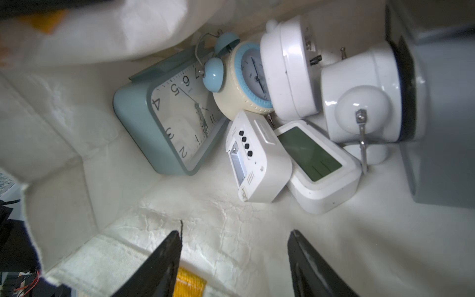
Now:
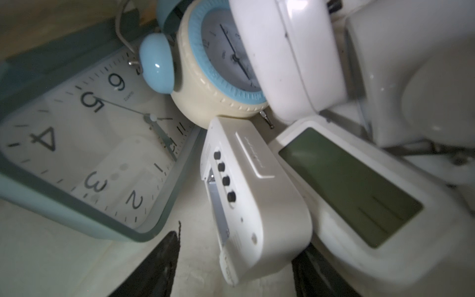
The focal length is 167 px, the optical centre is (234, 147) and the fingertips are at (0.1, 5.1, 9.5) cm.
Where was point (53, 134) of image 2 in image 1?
[159, 102]
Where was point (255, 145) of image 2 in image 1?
[265, 128]
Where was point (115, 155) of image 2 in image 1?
[179, 122]
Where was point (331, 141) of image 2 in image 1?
[306, 135]
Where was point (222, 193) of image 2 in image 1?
[243, 153]
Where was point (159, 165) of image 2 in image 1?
[197, 137]
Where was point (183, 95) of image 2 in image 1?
[222, 95]
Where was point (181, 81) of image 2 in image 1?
[223, 86]
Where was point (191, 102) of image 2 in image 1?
[226, 100]
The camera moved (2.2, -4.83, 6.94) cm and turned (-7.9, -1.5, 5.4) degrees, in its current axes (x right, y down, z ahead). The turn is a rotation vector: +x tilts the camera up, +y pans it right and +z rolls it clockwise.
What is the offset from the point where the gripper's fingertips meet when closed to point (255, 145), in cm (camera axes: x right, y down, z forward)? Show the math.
In image 1: (265, 128)
Lens distortion: small, but non-square pixels can throw off triangulation
Estimated depth ≈ 9.8 cm
Right of the camera = (x - centre x) · depth / focal length = (255 - 234) · 9.8 / 167 = 1.2 cm
Down from the camera = (y - centre y) · depth / focal length = (145 - 147) · 9.8 / 167 = -0.1 cm
Offset = (right, down, depth) - fingertips = (1.2, -0.1, 9.8) - (0.1, 5.1, 9.5) = (1.1, -5.2, 0.3) cm
If I closed now, would that point be between the fingertips? no
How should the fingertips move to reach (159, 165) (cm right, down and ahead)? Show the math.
In image 1: (197, 137)
Lens distortion: small
With the camera's turn undone = (197, 137) rotated by (7.9, 1.5, -5.4) degrees = (199, 117)
Parallax in y = 117 - 165 = -48 px
Pixels from centre = 117 - 147 = -30 px
Depth = (focal length · move down - pixels from centre · move ahead) / parallax = (167 · (-4.83) - (-30) · 6.94) / (-48) = (-806.61 - (-208.2)) / (-48) = -598.41 / (-48) = 12.5 cm
Right of the camera = (x - centre x) · depth / focal length = (159 - 234) · 12.5 / 167 = -5.6 cm
Down from the camera = (y - centre y) · depth / focal length = (165 - 147) · 12.5 / 167 = 1.3 cm
Offset = (right, down, depth) - fingertips = (-5.6, 1.3, 12.5) - (0.1, 5.1, 9.5) = (-5.7, -3.8, 3.0) cm
If I closed now, would that point be between the fingertips? no
